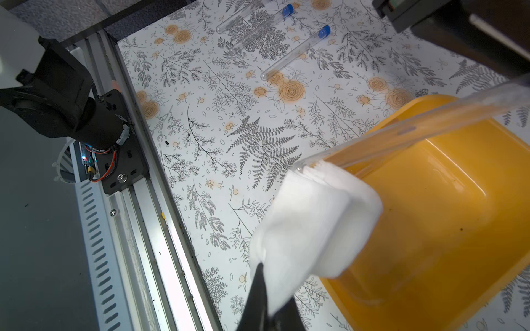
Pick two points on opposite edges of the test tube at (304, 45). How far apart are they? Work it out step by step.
Actual span ~ 15.8 cm
Edges: (261, 78), (330, 27)
Apparent span = sqrt((330 - 261)**2 + (78 - 27)**2) = 86 px
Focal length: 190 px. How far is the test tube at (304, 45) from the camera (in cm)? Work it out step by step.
Distance = focal length * actual span / apparent span = 190 * 15.8 / 86 = 34.9 cm
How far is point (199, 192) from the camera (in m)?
0.28
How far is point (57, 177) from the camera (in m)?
0.31
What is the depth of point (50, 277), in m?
0.26
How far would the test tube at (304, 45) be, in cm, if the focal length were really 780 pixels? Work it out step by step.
Distance = focal length * actual span / apparent span = 780 * 15.8 / 86 = 143.3 cm
